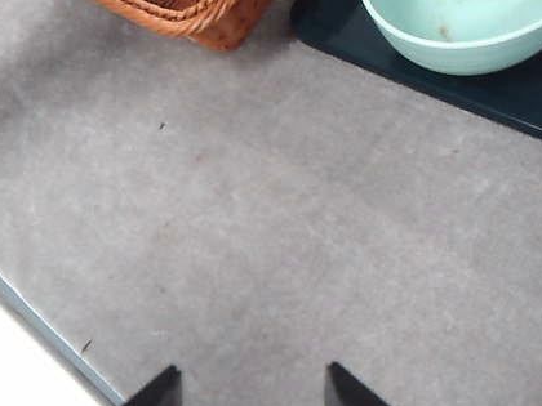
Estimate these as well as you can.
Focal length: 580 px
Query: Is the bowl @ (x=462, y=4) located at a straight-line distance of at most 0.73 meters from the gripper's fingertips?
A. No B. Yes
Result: B
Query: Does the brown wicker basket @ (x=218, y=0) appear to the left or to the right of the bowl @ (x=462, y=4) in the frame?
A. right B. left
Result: B
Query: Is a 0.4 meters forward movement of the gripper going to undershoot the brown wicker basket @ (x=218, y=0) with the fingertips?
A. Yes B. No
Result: B
